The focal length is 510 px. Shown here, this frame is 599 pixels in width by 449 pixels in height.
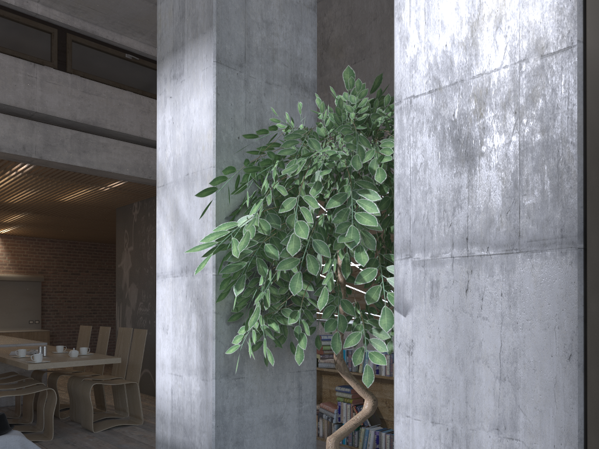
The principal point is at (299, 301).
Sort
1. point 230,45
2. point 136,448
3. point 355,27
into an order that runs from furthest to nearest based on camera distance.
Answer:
point 355,27 > point 136,448 > point 230,45

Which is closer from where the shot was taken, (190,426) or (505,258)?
(505,258)

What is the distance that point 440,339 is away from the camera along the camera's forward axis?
111 centimetres

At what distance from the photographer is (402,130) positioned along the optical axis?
3.87 ft

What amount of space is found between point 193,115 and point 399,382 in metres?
1.23

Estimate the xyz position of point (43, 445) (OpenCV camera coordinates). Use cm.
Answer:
(-271, 153, 543)

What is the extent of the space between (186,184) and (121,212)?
26.2 ft

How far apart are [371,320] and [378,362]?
0.14m

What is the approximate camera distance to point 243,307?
1.78m

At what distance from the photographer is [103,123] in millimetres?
6714

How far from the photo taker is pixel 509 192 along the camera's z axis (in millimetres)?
1000

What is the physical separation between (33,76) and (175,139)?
213 inches

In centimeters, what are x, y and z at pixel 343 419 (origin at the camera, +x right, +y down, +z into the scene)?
(47, 125, 544)

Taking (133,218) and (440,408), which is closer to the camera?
(440,408)

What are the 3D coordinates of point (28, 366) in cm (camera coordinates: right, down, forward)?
(-281, 67, 532)

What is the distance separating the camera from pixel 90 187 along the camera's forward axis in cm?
768

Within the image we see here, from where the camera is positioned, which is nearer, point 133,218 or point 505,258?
point 505,258

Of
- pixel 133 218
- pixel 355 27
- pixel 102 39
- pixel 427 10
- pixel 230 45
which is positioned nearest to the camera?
pixel 427 10

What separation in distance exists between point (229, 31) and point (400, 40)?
0.83m

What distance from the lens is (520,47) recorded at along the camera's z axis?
0.99 meters

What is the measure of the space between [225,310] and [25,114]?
5.89 meters

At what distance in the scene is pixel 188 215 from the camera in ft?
6.08

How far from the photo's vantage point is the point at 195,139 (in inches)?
71.9
